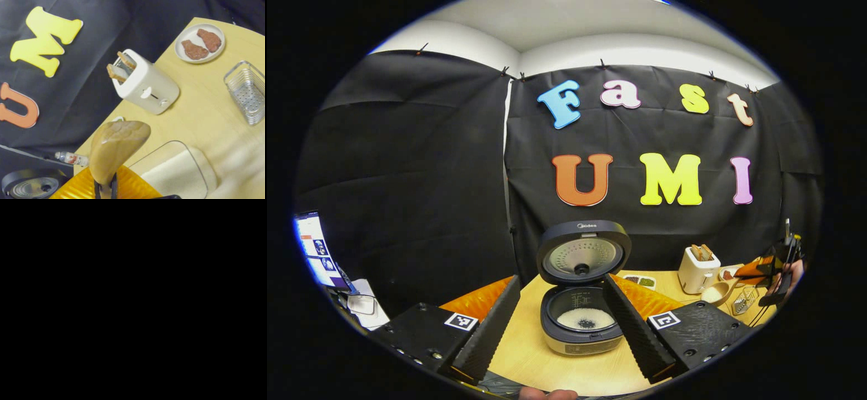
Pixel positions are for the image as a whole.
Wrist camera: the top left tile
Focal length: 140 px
Not the pixel distance, the real one: how far is the point at x=143, y=65 from the table at x=213, y=123 in inches? Round it. Format: JSON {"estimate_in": 10}
what depth is the wooden spoon at x=116, y=147 at
Give it in inches. Round it. Format: JSON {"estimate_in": 3}
Does the camera see the table at x=213, y=123 at a greater distance than the point at x=73, y=42? Format: JSON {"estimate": false}
Which is closest to the camera between the point at x=170, y=120 and the point at x=166, y=59? Format: JSON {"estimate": "point at x=170, y=120"}
Where along the depth axis is the point at x=201, y=37, counting from the camera in inches? Round it. Format: JSON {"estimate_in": 16}
Tell me how far it is between the wooden spoon at x=116, y=147 and the point at x=170, y=120. Give it in inches. Round it. Format: JSON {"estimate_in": 15}
From the camera's point of view, is the point at x=76, y=98 or the point at x=143, y=65 farther away? Format: JSON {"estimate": "point at x=76, y=98"}
From where this photo was taken, how far away is the point at x=218, y=89 in inches? Round it. Format: JSON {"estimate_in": 13}
